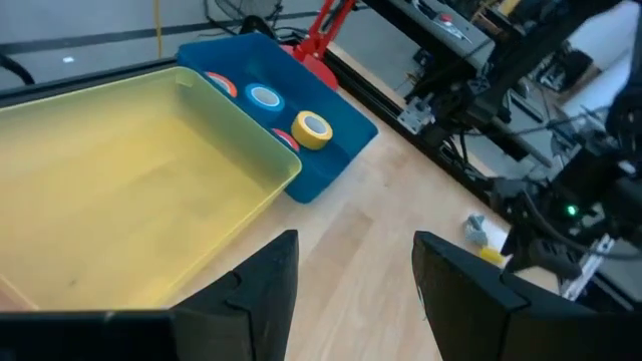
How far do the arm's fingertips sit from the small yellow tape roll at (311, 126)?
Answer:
40.3 centimetres.
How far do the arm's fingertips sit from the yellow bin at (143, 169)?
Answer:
30.6 centimetres.
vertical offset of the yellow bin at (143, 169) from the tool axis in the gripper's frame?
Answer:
4.7 centimetres down.
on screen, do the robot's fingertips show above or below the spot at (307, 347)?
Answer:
Above.
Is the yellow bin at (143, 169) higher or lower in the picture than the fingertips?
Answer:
Higher.
